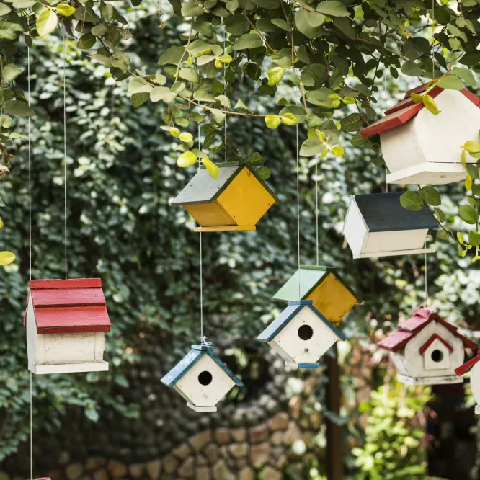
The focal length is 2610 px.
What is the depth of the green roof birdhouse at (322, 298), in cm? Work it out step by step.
Edges: (290, 276), (356, 303)
True size ≈ 16.2 cm
Size in the image = sqrt((356 - 290)^2 + (303 - 276)^2) = 71 px
Depth = focal length * true size / size in the image = 2610 * 16.2 / 71 = 595.5 cm
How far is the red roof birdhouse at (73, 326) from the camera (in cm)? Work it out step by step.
Edges: (67, 279), (67, 372)
True size ≈ 20.1 cm
Size in the image = 372 - 279 = 93 px
Depth = focal length * true size / size in the image = 2610 * 20.1 / 93 = 564.1 cm
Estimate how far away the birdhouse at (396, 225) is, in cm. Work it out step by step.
Edges: (343, 225), (438, 225)
True size ≈ 20.9 cm
Size in the image = 438 - 343 = 95 px
Depth = focal length * true size / size in the image = 2610 * 20.9 / 95 = 574.2 cm
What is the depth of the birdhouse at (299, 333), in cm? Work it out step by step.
Edges: (328, 320), (285, 365)
True size ≈ 13.9 cm
Size in the image = sqrt((328 - 285)^2 + (365 - 320)^2) = 62 px
Depth = focal length * true size / size in the image = 2610 * 13.9 / 62 = 585.1 cm
